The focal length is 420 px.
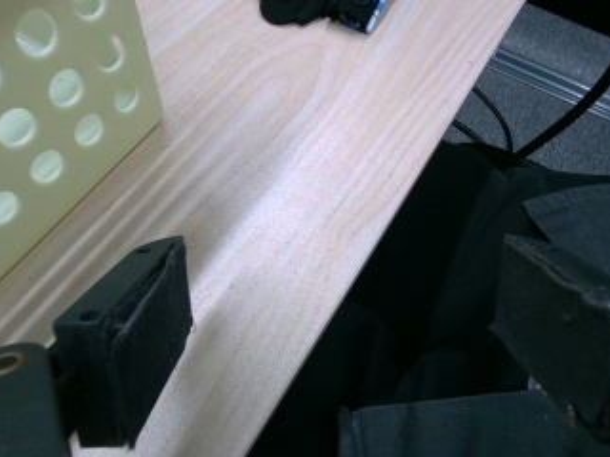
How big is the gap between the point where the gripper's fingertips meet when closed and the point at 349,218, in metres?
0.023

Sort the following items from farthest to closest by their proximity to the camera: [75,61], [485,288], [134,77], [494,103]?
[494,103] > [485,288] > [134,77] > [75,61]

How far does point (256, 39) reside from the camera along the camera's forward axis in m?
0.170

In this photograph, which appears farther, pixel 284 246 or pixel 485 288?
pixel 485 288

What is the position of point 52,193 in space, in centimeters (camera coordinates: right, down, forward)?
(-7.0, -1.0, 11.5)

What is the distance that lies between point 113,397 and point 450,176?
25.3 centimetres

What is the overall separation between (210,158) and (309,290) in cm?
5.7

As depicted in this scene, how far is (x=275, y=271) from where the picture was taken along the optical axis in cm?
12.3

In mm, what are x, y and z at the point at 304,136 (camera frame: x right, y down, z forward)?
(0, -33, 147)

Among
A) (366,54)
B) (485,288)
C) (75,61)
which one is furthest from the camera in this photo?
(485,288)

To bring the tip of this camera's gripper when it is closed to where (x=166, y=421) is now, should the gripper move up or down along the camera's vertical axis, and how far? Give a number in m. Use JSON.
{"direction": "down", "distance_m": 0.041}

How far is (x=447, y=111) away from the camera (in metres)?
0.157

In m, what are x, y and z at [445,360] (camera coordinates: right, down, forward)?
(0.076, 0.072, 0.222)

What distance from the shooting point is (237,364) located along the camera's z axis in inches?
4.34

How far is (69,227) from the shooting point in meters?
0.125

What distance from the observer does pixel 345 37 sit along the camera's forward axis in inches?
6.83

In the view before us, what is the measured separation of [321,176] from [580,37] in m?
1.458

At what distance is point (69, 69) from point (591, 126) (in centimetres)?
126.2

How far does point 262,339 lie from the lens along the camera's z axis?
0.373ft

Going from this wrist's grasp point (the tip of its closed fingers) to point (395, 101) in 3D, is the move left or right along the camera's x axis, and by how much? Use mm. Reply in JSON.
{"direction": "right", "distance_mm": 23}

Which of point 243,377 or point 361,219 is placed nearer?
point 243,377

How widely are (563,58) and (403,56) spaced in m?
1.282

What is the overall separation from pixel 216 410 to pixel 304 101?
0.109 meters

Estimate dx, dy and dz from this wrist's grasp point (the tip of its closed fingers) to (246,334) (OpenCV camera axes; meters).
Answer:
(-0.027, 0.022, 0.001)

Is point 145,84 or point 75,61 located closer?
point 75,61

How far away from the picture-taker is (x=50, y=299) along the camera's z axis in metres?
0.115

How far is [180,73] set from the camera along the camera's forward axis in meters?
0.158
